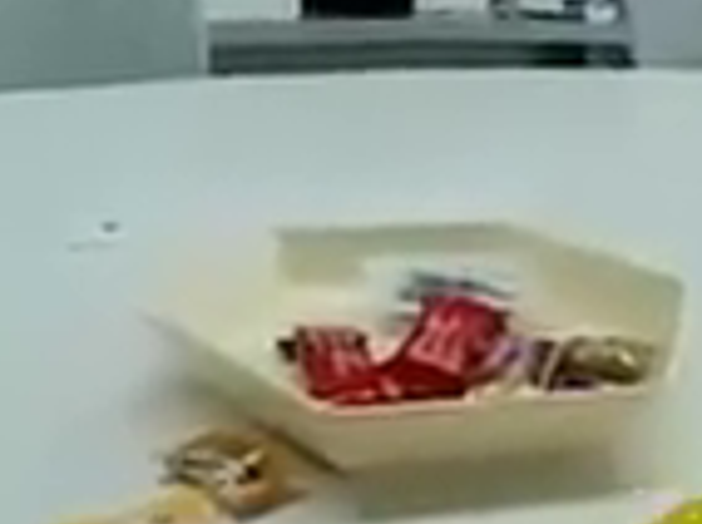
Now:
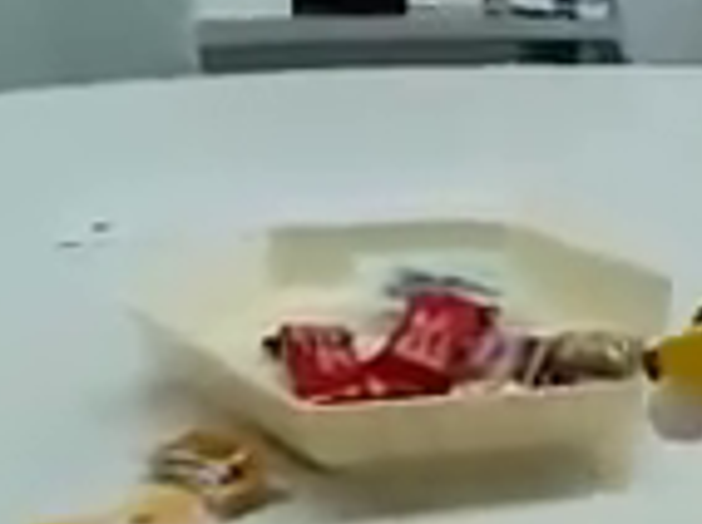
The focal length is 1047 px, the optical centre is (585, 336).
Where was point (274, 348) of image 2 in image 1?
[289, 350]
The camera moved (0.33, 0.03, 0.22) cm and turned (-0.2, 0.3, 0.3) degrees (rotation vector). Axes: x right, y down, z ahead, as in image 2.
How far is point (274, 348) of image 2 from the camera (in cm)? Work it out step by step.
Match in image 1: (289, 350)
Lens distortion: too large to triangulate
Depth ≈ 40.0 cm
